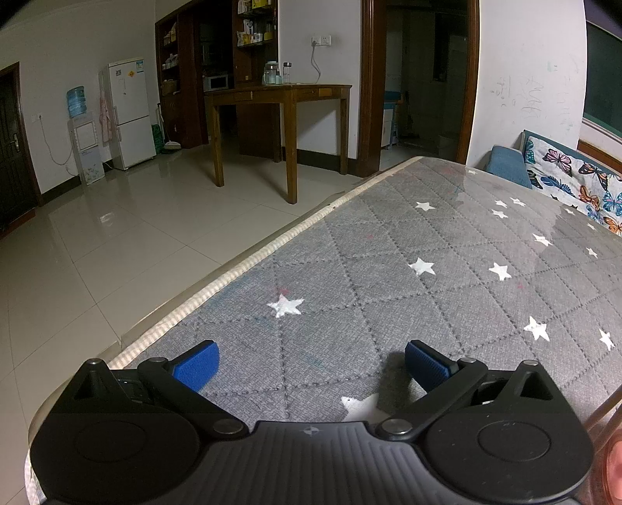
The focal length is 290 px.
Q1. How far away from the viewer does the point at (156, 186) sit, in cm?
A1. around 227.3 centimetres

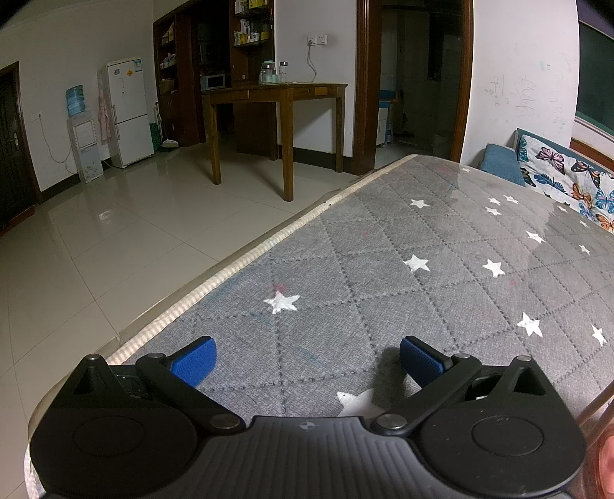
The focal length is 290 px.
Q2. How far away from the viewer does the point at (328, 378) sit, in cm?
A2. around 14.6 centimetres

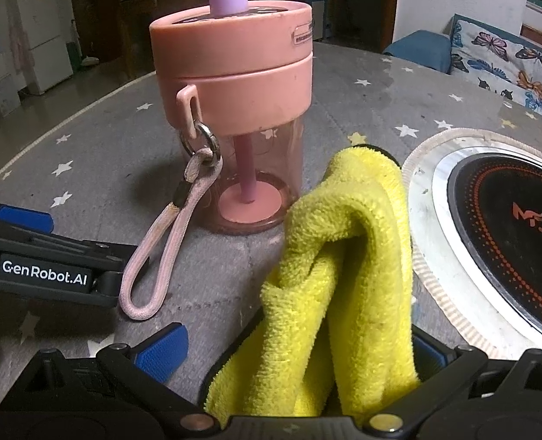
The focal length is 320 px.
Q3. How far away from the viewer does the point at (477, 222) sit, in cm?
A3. around 21.9 centimetres

